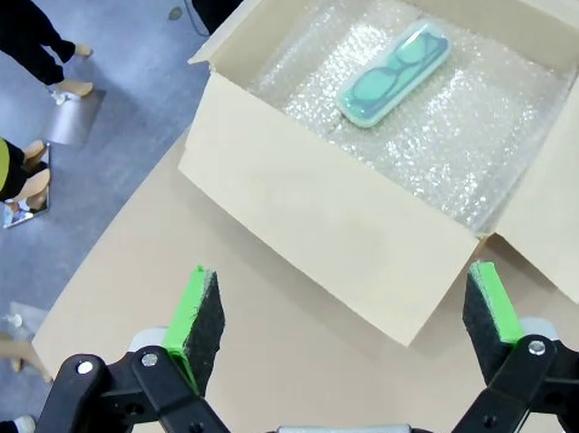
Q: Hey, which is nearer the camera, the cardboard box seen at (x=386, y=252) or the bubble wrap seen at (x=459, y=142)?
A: The cardboard box.
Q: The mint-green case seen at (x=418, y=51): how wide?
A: 5.7 cm.
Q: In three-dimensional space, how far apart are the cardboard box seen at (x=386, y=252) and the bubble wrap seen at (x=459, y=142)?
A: 17.1 cm.
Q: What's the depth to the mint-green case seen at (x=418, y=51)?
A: 52.1 cm.
